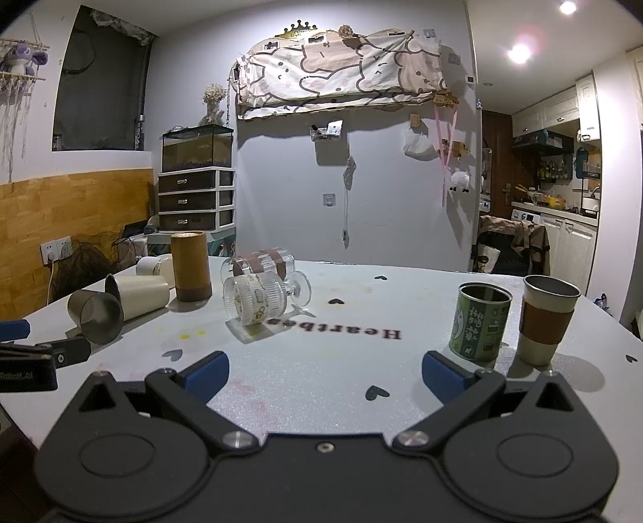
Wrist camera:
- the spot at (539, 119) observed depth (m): 1.991
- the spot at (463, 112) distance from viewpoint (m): 1.047
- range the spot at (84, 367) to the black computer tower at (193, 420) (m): black computer tower not visible
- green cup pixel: (480, 322)
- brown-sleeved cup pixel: (545, 318)
